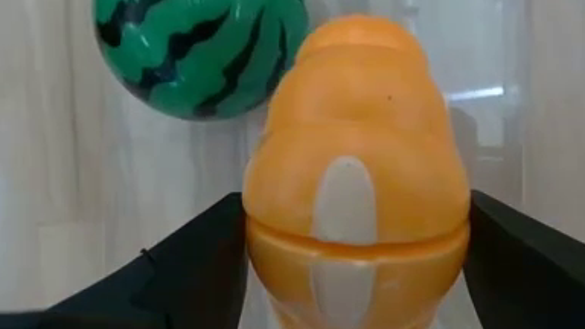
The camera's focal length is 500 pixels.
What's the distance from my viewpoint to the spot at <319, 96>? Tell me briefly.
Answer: It's roughly 8.0 centimetres from the lens.
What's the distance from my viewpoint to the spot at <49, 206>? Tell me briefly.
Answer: It's roughly 19.6 centimetres from the lens.
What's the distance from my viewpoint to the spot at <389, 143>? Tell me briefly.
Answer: It's roughly 7.3 centimetres from the lens.
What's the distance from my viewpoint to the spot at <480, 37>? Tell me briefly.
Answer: It's roughly 15.3 centimetres from the lens.
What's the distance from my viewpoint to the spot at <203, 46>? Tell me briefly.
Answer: It's roughly 11.6 centimetres from the lens.
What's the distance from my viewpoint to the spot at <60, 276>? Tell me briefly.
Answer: It's roughly 19.6 centimetres from the lens.
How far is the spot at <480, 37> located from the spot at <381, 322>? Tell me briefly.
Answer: Roughly 10.7 centimetres in a straight line.
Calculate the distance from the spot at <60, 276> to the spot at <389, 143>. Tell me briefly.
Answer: My estimate is 16.7 centimetres.
